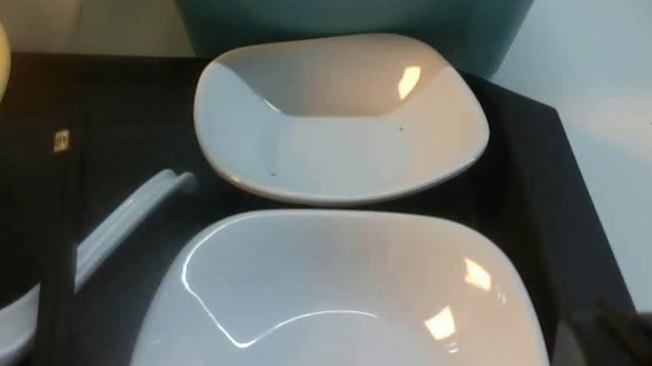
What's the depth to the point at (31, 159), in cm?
35.7 centimeters
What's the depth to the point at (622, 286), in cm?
27.6 centimeters
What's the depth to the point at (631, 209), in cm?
33.7 centimeters
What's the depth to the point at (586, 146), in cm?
37.2 centimeters
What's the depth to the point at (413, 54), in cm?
37.0 centimeters
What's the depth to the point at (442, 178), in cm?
30.1 centimeters
